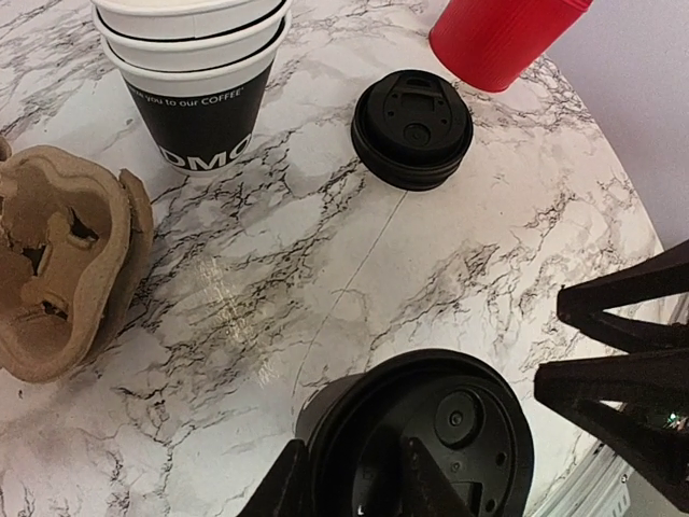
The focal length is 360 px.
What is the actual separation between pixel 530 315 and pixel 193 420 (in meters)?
0.256

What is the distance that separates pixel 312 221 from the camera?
23.6cm

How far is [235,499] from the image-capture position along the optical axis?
0.177 metres

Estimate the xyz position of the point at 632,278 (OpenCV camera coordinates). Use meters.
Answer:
(0.097, 0.004, 0.100)

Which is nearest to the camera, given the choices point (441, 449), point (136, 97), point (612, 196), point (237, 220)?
point (441, 449)

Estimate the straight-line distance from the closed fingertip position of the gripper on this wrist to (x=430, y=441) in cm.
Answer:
2.3

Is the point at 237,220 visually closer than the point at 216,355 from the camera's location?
No

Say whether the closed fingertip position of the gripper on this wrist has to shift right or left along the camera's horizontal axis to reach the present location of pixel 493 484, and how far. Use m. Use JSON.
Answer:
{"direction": "right", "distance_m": 0.047}

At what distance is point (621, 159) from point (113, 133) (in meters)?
0.604

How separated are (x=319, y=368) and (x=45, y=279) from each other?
0.567ft

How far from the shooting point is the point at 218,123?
16.3 centimetres

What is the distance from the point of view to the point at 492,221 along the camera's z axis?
0.281 m

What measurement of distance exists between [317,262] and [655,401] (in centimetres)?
19.5

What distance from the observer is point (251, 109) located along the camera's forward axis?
0.176 metres

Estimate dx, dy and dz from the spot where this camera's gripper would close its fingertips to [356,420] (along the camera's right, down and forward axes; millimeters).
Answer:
(1, -8, 7)

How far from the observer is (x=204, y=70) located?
0.121 m

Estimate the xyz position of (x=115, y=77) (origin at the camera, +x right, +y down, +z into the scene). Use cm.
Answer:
(-18.6, -14.9, 22.0)

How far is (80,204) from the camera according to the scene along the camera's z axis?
14.3cm

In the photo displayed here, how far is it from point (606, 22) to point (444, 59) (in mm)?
307

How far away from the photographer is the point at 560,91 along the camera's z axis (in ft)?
1.251

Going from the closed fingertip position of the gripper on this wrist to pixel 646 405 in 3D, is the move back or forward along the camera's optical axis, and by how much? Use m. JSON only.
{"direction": "back", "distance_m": 0.022}

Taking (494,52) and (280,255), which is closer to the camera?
(280,255)

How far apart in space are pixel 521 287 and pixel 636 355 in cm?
20.4

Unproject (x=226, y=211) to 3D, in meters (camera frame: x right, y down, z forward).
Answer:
(-0.079, -0.034, 0.221)

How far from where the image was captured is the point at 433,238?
0.260 meters

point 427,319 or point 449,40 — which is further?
point 449,40

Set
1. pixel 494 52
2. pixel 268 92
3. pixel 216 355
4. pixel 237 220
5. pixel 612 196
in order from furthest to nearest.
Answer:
pixel 612 196, pixel 494 52, pixel 268 92, pixel 237 220, pixel 216 355
